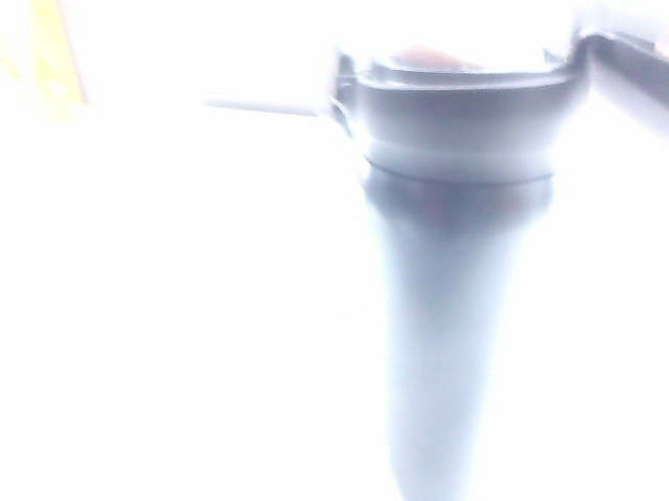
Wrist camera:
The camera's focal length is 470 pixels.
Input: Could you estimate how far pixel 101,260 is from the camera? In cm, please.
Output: About 45.5 centimetres
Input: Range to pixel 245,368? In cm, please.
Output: About 31.9 centimetres
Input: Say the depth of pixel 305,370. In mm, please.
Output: About 317 millimetres
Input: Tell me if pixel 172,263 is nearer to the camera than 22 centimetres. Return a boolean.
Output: False
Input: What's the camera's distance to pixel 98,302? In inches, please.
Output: About 15.5 inches
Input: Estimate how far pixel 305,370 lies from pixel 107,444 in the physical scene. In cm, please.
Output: About 12.2 centimetres
